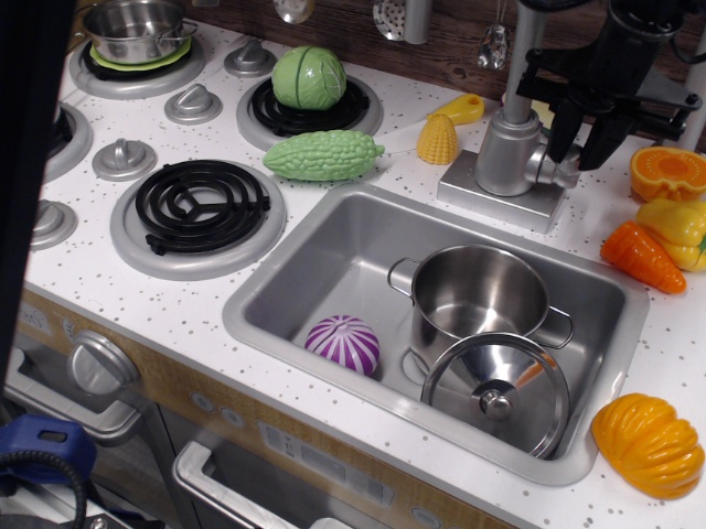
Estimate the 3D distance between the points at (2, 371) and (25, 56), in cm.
7.1
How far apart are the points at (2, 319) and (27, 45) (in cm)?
5.8
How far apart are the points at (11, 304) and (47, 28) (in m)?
0.058
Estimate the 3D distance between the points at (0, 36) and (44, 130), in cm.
1.9
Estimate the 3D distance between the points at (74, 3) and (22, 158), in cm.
3.0
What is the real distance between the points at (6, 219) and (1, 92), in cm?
2.6
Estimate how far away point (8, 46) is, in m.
0.115
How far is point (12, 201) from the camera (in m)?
0.130
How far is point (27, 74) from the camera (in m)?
0.120
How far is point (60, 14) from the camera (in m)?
0.119
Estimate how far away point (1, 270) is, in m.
0.136
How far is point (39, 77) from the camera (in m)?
0.122
